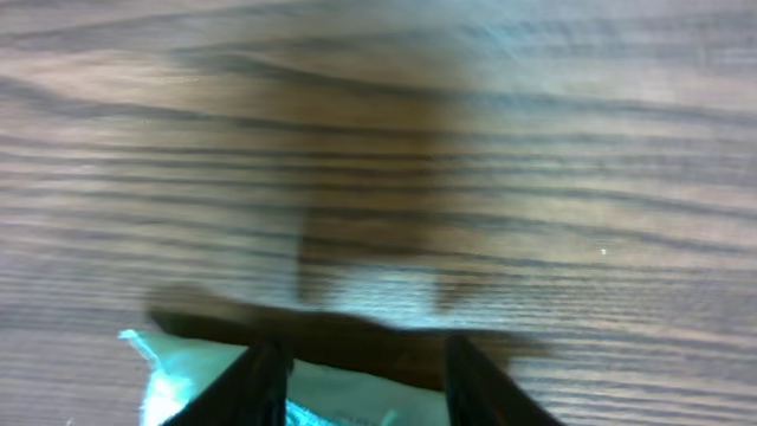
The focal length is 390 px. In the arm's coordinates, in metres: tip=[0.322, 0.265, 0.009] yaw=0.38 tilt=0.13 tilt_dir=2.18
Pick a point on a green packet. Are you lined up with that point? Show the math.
Green packet: pixel (335, 397)
Going straight down, the gripper lands at: (376, 314)
Error right in the picture ≈ -0.012 m
Error up in the picture ≈ -0.023 m
Picture right, in the arm's axes = (cos(yaw), sin(yaw)) = (cos(0.38), sin(0.38)) = (0.929, 0.371)
Picture up, in the arm's axes = (-sin(yaw), cos(yaw)) = (-0.371, 0.929)
Move = error right × picture right + error up × picture up = -0.012 × (0.929, 0.371) + (-0.023) × (-0.371, 0.929) = (-0.003, -0.026) m
Goal = tip + move = (0.322, 0.265) + (-0.003, -0.026) = (0.319, 0.239) m
Length of the move = √((-0.003)² + (-0.026)²) = 0.026 m
Lined up (within 0.02 m)? 0.026 ≥ 0.02, so no
